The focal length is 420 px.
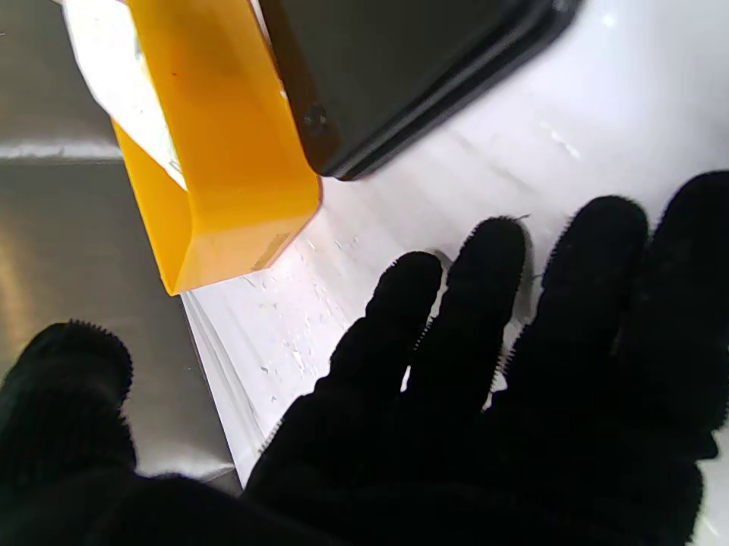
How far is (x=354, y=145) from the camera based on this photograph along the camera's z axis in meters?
0.153

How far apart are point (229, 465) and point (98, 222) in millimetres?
318

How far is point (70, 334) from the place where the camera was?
10.9 cm

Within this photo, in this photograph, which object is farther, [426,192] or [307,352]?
[307,352]

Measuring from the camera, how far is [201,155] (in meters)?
0.171

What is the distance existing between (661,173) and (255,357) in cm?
30.0

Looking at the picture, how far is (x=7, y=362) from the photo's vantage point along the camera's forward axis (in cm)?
39.4

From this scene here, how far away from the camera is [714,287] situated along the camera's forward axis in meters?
0.081

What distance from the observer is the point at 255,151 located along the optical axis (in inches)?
7.28

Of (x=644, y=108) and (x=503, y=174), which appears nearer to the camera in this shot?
(x=644, y=108)

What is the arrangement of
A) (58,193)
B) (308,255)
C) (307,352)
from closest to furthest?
1. (308,255)
2. (307,352)
3. (58,193)

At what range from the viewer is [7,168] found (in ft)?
1.449

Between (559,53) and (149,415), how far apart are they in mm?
490

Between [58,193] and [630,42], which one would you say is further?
[58,193]

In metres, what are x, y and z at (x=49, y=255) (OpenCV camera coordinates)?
(-0.331, -0.018, 0.438)

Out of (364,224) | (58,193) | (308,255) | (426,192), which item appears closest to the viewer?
(426,192)

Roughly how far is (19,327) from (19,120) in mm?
234

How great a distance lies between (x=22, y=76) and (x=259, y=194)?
49.5 cm

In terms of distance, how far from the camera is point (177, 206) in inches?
10.11

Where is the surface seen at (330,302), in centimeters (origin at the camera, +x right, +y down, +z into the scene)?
(-1.8, 1.6, 21.9)

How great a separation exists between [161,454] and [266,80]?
1.358 ft

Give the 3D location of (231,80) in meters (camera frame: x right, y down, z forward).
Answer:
(-0.060, -0.087, 0.189)

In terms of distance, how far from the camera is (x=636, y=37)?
0.296 ft
